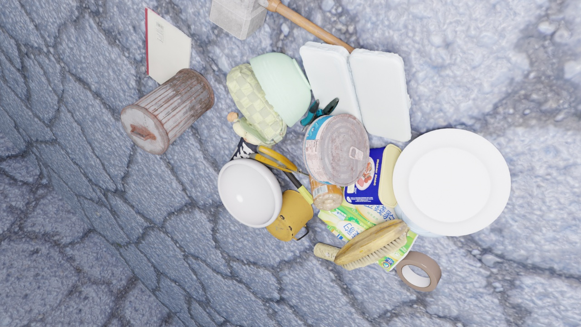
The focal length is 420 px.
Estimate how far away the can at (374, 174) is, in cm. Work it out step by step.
Opposite edges: (390, 144), (390, 207)
Physical size ≈ 12.2 cm
Size in pixels = 207 − 144 = 63 px
Distance from the camera = focal length × physical size / size in pixels = 420 × 12.2 / 63 = 81.3 cm
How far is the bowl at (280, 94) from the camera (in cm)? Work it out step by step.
Opposite edges: (259, 55), (294, 124)
Physical size ≈ 14.9 cm
Size in pixels = √((294 − 259)² + (124 − 55)²) = 77 px
Distance from the camera = focal length × physical size / size in pixels = 420 × 14.9 / 77 = 81.3 cm
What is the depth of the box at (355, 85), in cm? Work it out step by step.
Opposite edges: (311, 88), (407, 89)
Physical size ≈ 16.9 cm
Size in pixels = √((407 − 311)² + (89 − 88)²) = 96 px
Distance from the camera = focal length × physical size / size in pixels = 420 × 16.9 / 96 = 73.9 cm
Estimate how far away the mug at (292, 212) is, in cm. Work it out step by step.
Opposite edges: (301, 194), (279, 239)
Physical size ≈ 12.9 cm
Size in pixels = √((301 − 279)² + (239 − 194)²) = 50 px
Distance from the camera = focal length × physical size / size in pixels = 420 × 12.9 / 50 = 108.4 cm
